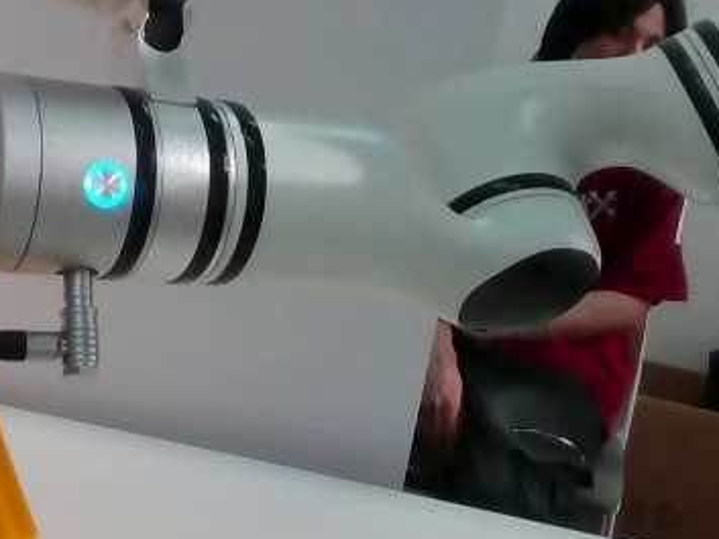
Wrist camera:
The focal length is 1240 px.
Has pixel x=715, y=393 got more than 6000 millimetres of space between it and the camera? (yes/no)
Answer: No.
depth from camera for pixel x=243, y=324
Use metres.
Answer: 0.79 metres.
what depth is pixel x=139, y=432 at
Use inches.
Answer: 32 inches.
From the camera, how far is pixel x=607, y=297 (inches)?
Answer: 82 inches.
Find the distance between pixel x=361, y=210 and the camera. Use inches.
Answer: 16 inches.
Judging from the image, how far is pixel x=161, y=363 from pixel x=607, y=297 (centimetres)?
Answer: 139 centimetres.
